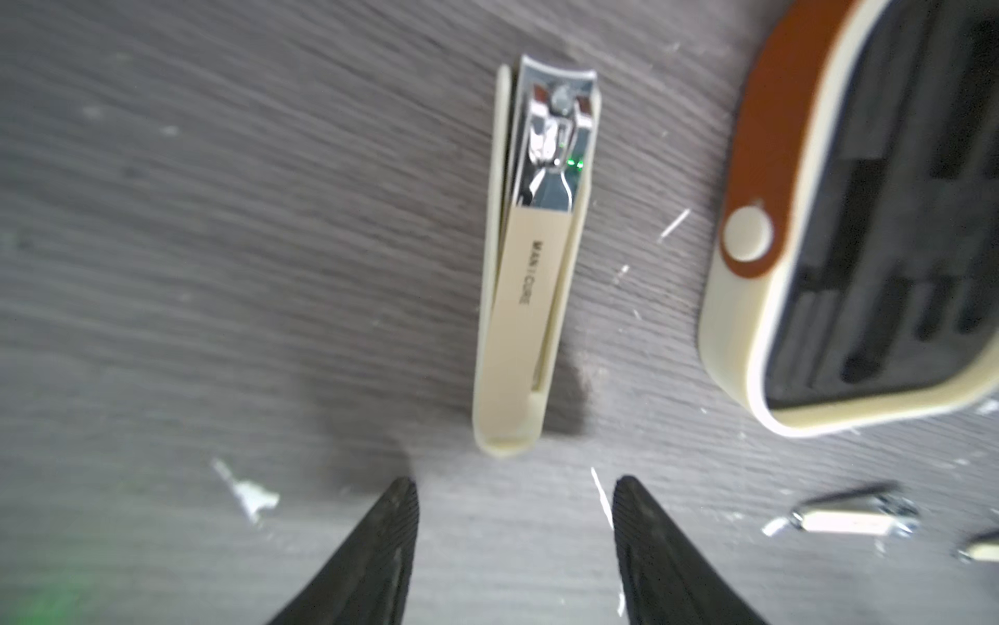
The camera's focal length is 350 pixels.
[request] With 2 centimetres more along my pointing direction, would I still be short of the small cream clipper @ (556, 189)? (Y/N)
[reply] N
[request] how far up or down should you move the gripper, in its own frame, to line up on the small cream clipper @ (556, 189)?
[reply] 7.5 centimetres up
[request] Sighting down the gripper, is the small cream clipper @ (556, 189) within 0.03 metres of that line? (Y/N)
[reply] N
